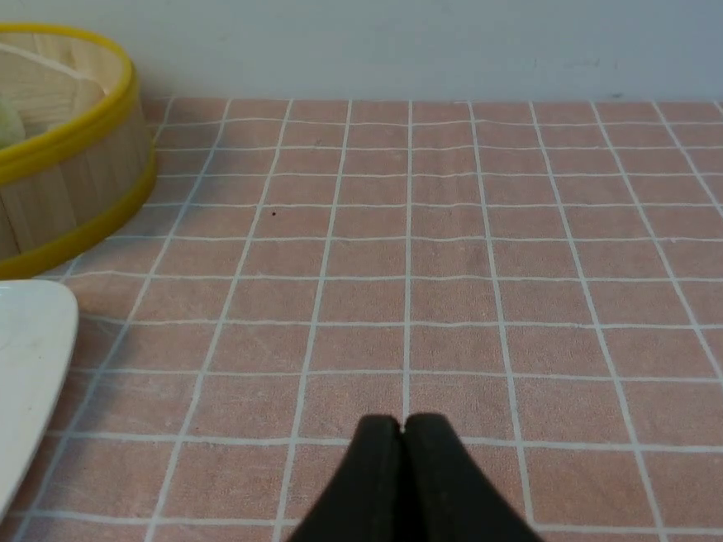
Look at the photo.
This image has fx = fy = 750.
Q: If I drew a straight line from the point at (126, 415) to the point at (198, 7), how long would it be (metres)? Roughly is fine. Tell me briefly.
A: 0.36 meters or so.
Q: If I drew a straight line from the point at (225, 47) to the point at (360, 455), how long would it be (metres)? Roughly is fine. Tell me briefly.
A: 0.55 meters or so.
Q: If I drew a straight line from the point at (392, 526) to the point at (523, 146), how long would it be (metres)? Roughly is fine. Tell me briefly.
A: 0.48 meters or so.
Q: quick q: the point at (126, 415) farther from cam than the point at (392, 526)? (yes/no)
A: Yes.
